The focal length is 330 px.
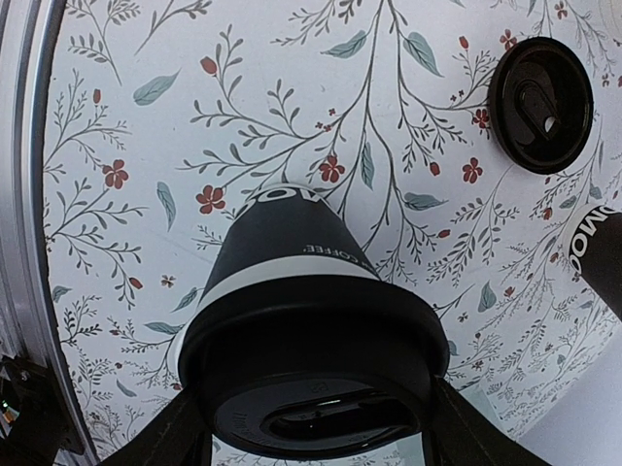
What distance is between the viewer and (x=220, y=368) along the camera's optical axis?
0.077m

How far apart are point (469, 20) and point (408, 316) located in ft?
0.596

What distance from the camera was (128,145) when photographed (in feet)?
0.556

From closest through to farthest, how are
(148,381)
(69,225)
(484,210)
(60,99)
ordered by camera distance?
(60,99) < (69,225) < (484,210) < (148,381)

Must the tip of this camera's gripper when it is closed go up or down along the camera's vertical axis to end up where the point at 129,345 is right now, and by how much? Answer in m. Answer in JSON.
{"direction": "down", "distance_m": 0.043}

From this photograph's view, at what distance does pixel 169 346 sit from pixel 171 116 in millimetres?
177

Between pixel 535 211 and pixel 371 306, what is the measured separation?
0.728 ft

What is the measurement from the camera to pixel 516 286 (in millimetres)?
257

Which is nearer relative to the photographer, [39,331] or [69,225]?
[69,225]

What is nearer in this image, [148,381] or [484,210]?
[484,210]

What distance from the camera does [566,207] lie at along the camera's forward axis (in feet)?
0.741

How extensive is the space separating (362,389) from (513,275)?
23.3cm

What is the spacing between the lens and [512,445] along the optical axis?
0.174 ft

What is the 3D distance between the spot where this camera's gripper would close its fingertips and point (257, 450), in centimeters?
3.3

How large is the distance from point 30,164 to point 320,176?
195 mm

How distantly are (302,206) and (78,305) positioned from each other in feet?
0.673

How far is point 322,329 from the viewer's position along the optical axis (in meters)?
0.074

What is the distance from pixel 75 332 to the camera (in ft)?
0.741

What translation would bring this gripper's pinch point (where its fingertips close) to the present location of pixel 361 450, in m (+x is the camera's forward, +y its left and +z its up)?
(0.011, -0.017, -0.030)

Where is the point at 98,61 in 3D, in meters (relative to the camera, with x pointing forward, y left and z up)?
(0.144, 0.122, 0.096)

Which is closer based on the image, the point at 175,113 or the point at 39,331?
the point at 175,113

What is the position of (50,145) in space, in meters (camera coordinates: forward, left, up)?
(0.160, 0.167, 0.054)

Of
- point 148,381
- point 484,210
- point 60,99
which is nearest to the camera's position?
point 60,99

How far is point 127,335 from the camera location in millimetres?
231

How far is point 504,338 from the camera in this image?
287 millimetres

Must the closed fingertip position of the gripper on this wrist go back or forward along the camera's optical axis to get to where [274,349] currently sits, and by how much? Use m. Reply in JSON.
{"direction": "back", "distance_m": 0.020}

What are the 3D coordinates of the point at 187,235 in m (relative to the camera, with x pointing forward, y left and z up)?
(0.199, 0.079, -0.003)
